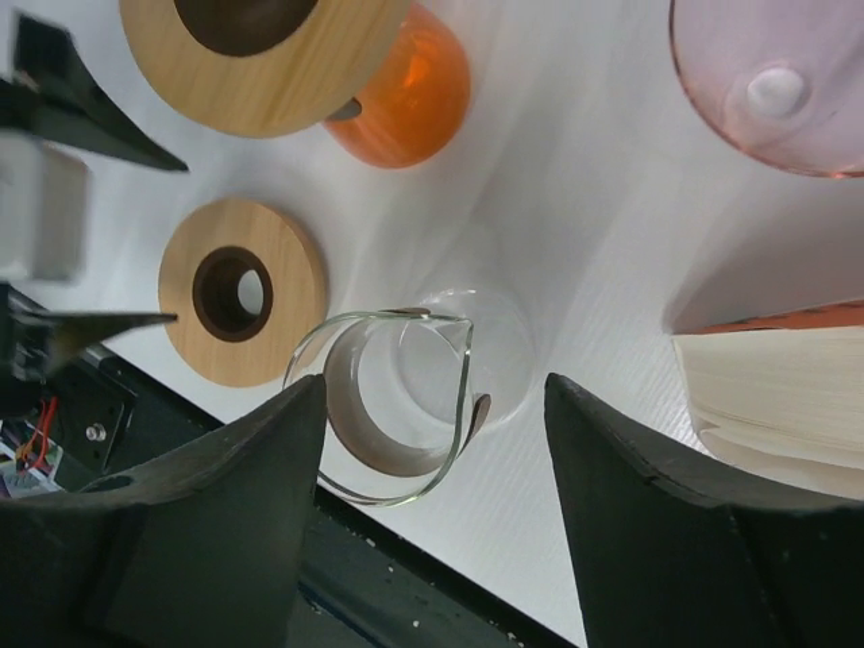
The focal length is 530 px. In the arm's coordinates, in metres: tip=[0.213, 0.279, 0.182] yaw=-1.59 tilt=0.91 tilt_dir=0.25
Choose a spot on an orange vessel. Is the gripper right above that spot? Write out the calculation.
Orange vessel: pixel (415, 100)
Where the gripper would land: (531, 350)
Gap right in the picture ≈ -0.048 m
Gap up in the picture ≈ 0.129 m
Picture right, in the arm's axes = (cos(yaw), sin(yaw)) = (cos(-1.59), sin(-1.59)) = (-0.019, -1.000)
Picture up, in the arm's axes = (-sin(yaw), cos(yaw)) = (1.000, -0.019)
Move = gap right × picture right + gap up × picture up = -0.048 × (-0.019, -1.000) + 0.129 × (1.000, -0.019) = (0.130, 0.046) m
New position = tip + move = (0.213, 0.279) + (0.130, 0.046) = (0.343, 0.325) m
Distance to move = √(0.130² + 0.046²) = 0.138 m
Lined up (within 0.02 m)? 0.138 ≥ 0.02, so no
